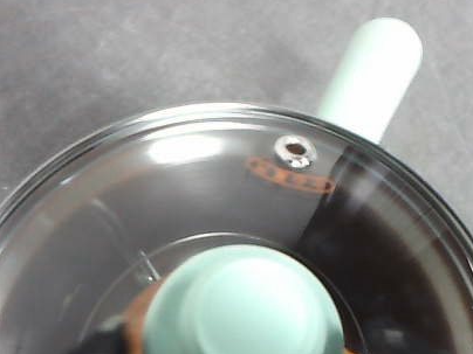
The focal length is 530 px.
### Looking at this image, would you say the lid sits more than 0.4 inches from the gripper's fingertips in a direct line? (yes/no)
Yes

### With respect to the lid @ (217, 279), what is the relative position of the knob @ (241, 342) along the camera's left/right, up/down and forward/back axes?
0.2 inches to the right; 0.5 inches down; 0.1 inches back

